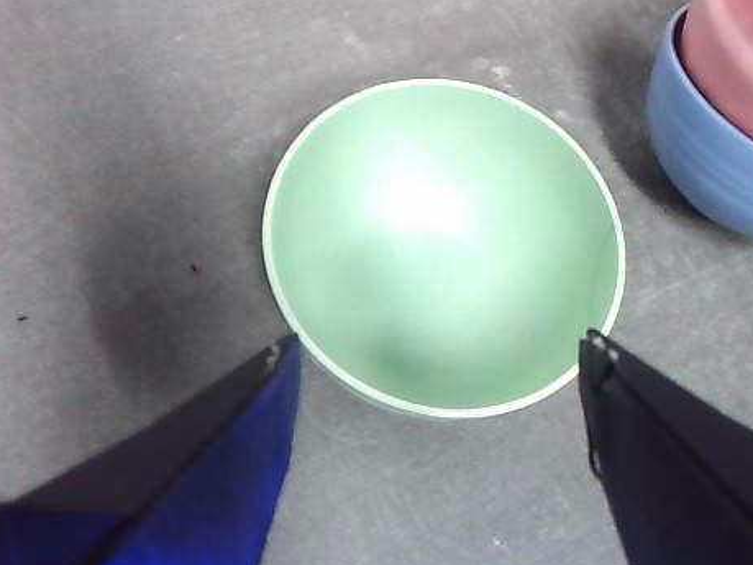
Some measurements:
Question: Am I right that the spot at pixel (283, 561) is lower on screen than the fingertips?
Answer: yep

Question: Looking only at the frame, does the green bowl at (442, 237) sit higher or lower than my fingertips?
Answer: higher

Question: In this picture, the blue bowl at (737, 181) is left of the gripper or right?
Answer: right

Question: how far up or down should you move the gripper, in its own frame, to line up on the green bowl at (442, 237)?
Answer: 7.5 centimeters down

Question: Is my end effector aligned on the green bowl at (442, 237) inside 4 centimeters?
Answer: nope

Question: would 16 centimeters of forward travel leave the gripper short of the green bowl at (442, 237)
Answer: yep

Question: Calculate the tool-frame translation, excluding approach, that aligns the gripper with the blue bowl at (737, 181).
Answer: 13.0 centimeters right, 3.4 centimeters down

